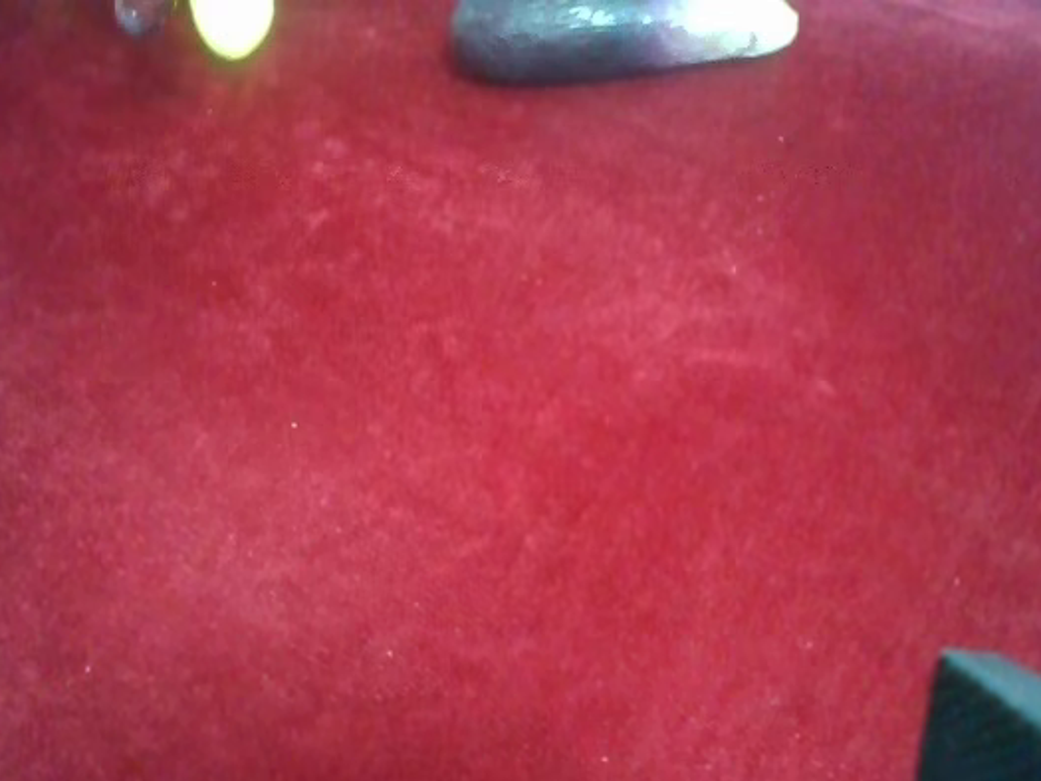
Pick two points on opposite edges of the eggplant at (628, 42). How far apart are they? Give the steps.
True size ≈ 15.3 cm
Endpoints: (453, 42), (790, 42)
Size in the image = 790 − 453 = 337 px
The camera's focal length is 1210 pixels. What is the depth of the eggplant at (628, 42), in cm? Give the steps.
Distance from the camera = focal length × true size / size in the image = 1210 × 15.3 / 337 = 54.9 cm
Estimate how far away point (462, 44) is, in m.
0.549
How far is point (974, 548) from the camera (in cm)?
41.4
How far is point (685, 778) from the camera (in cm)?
37.4
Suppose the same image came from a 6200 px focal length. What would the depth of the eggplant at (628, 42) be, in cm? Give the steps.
Distance from the camera = focal length × true size / size in the image = 6200 × 15.3 / 337 = 281.5 cm
